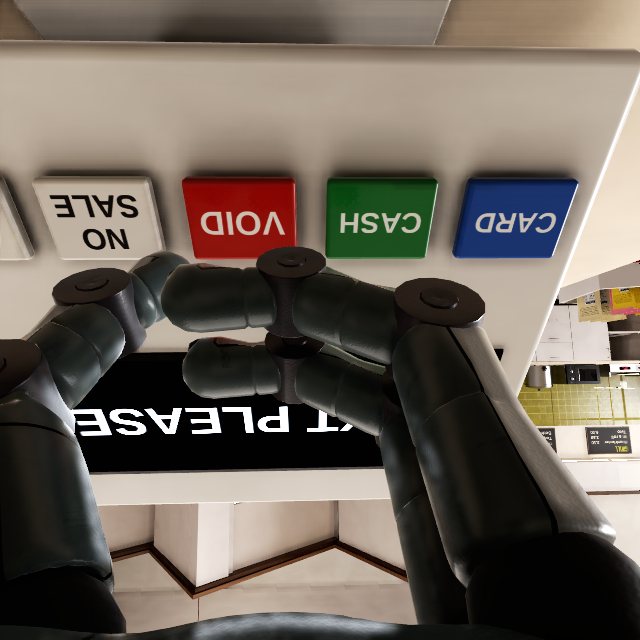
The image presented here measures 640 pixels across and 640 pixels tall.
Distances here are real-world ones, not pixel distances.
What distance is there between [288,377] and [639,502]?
25.200 feet

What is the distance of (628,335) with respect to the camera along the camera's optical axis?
5709 mm

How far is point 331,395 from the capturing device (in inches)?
3.79

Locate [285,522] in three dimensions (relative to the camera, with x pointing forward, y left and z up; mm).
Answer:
(3174, 270, -1588)

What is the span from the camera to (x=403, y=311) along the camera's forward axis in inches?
2.95

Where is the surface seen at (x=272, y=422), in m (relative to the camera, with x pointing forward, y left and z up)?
(0.235, 0.028, -0.060)

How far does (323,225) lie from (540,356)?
590.9 centimetres

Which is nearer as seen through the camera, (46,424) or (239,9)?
(46,424)

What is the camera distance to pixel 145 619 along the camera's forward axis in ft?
15.596

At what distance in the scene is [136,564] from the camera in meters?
5.428

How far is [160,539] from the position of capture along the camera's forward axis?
3.213m

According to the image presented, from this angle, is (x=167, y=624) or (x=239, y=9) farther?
(x=167, y=624)

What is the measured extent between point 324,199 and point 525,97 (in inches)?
3.22

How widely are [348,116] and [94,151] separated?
0.317 ft

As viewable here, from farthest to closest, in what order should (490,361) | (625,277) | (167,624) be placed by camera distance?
(167,624) > (625,277) > (490,361)

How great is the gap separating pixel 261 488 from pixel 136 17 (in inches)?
10.27

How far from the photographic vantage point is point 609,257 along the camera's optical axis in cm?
49.8

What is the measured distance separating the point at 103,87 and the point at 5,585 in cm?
15.2

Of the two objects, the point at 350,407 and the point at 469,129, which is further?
the point at 469,129

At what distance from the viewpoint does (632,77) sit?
5.71 inches

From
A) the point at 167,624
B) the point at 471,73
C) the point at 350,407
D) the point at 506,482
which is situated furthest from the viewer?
the point at 167,624

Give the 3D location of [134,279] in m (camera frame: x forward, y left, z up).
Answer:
(0.108, 0.049, 0.011)

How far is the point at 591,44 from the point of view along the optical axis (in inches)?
6.92
